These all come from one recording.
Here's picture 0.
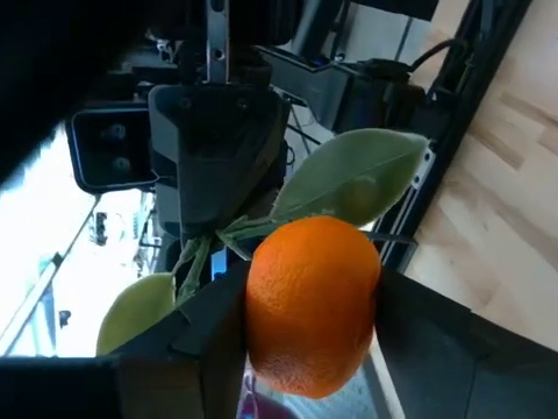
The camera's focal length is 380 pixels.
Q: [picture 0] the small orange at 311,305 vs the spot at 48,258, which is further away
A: spot at 48,258
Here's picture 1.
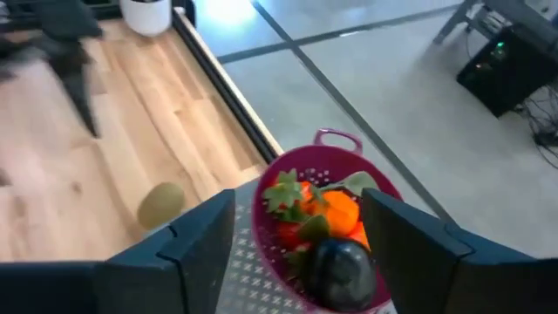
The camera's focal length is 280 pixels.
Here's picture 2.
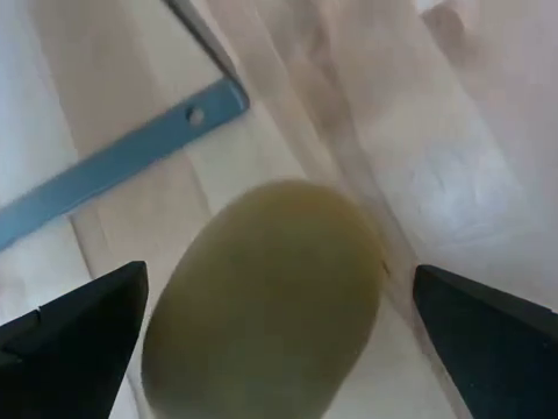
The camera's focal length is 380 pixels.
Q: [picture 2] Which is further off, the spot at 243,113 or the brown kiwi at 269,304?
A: spot at 243,113
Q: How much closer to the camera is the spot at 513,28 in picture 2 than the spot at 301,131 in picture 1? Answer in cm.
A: 156.6
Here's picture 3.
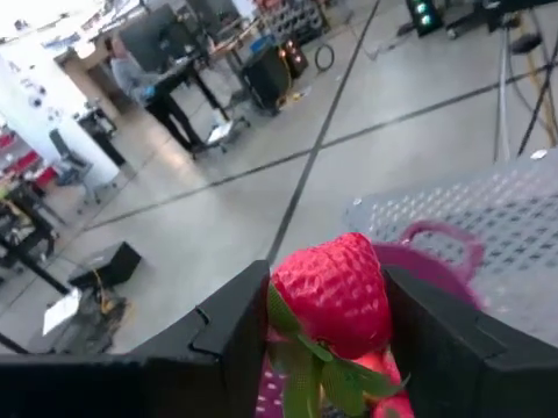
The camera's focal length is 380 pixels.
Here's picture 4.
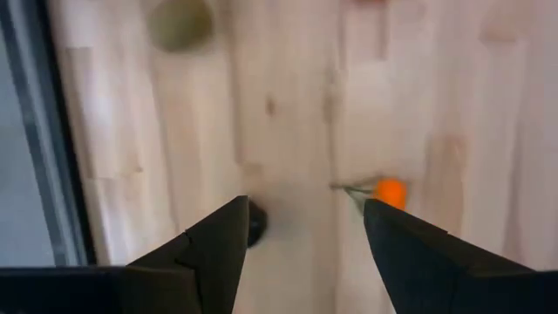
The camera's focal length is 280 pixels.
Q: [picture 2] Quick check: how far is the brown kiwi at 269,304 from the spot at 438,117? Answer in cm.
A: 7.5
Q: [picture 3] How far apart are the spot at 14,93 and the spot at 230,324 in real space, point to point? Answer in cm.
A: 608.4
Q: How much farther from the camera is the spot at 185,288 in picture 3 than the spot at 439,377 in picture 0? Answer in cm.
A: 238.8
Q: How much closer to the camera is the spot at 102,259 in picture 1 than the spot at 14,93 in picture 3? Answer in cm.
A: 453.5
